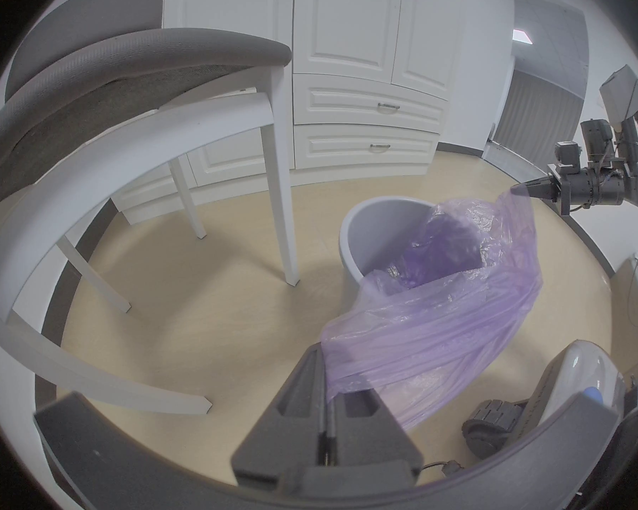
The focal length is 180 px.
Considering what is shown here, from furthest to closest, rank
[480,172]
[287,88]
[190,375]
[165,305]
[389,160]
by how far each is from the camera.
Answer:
[480,172] → [389,160] → [287,88] → [165,305] → [190,375]

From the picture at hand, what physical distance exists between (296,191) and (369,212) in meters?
0.564

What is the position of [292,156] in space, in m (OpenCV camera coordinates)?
(-0.108, -0.395, 0.682)

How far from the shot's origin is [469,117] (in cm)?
123.7

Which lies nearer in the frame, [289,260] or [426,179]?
[289,260]

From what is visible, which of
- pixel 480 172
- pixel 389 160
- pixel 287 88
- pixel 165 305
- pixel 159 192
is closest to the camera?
pixel 165 305

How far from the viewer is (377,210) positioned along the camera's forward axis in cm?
27.5

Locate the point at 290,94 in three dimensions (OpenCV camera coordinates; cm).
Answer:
(-10.0, -54.5, 49.7)

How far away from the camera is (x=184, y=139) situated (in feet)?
0.359

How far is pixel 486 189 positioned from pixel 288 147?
1.339 meters

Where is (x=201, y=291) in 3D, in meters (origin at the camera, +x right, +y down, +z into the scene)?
(-0.300, 0.094, 0.421)

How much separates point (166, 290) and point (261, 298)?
0.936ft

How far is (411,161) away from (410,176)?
9.8 centimetres

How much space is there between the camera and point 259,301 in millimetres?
411

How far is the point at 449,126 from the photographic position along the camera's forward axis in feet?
4.219

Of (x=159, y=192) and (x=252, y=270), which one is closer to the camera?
(x=252, y=270)

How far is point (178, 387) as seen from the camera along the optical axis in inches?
10.45

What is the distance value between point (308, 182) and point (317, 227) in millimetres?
311

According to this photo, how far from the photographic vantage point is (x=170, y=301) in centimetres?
39.5

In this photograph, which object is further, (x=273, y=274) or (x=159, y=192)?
(x=159, y=192)

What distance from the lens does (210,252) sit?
0.514 metres

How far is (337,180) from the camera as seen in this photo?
834 millimetres

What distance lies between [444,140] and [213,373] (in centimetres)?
227.4
